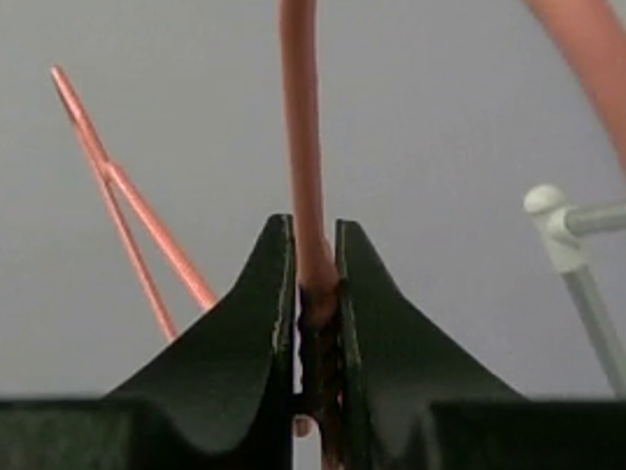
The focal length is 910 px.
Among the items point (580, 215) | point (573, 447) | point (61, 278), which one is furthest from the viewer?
point (61, 278)

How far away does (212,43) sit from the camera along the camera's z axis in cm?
78.6

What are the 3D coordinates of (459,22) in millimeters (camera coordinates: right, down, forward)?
(140, -204, 852)

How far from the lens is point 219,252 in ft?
2.551

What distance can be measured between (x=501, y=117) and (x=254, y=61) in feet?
0.797

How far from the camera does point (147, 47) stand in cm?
76.8

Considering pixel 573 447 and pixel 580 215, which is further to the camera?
pixel 580 215

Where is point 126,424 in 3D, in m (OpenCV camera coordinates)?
(-0.007, 0.007, 0.036)

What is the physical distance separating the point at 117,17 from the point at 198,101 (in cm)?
9.9

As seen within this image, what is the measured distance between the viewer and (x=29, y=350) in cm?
73.0

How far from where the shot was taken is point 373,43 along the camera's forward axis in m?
0.822

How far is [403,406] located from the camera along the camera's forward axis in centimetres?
7.8

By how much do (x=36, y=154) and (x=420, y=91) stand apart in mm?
344

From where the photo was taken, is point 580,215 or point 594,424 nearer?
point 594,424

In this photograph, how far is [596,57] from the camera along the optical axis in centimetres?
6.7

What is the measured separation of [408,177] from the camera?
2.709 ft

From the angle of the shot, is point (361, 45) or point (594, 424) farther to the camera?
point (361, 45)

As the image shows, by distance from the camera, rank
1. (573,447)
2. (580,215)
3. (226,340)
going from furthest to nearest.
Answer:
(580,215)
(226,340)
(573,447)

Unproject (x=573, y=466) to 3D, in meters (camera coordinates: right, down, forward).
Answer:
(0.009, 0.008, 0.034)

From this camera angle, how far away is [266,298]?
109 mm

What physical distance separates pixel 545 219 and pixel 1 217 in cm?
42.1

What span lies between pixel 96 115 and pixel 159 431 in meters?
0.742

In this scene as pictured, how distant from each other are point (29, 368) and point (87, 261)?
9.3 cm
